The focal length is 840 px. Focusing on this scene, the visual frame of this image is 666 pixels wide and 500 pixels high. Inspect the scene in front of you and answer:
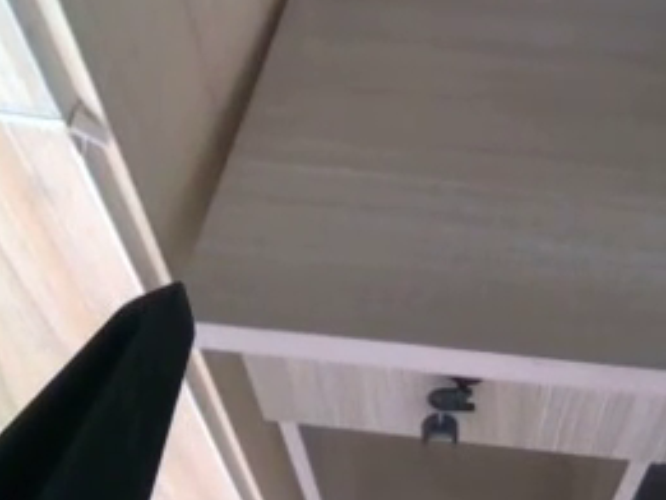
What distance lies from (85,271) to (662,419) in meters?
0.379

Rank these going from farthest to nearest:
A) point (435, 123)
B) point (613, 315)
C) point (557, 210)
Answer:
1. point (435, 123)
2. point (557, 210)
3. point (613, 315)

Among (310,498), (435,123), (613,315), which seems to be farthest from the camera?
(310,498)

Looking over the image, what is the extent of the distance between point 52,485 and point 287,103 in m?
0.535

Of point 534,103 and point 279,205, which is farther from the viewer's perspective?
point 534,103

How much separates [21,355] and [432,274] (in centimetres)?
35.0

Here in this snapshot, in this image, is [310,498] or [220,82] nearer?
[220,82]

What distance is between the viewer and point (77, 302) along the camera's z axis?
590mm

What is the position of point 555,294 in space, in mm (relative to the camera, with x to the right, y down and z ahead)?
(129, 27, 488)

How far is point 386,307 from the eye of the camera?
0.491 meters

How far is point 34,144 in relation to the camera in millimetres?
472

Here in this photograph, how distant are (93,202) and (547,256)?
264 mm

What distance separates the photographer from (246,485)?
0.822 m

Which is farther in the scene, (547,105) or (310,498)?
(310,498)

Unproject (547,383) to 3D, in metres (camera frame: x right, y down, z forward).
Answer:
(0.122, 0.078, 0.476)

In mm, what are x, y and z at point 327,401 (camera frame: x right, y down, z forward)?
(-4, 102, 563)

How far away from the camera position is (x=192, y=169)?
58.1 centimetres

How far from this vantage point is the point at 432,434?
21.01 inches

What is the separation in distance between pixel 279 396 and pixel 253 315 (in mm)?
101

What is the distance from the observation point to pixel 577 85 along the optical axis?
0.606 metres

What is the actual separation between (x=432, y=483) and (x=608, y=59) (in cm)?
58.2

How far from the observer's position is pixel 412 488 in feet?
3.309

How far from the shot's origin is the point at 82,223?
516mm
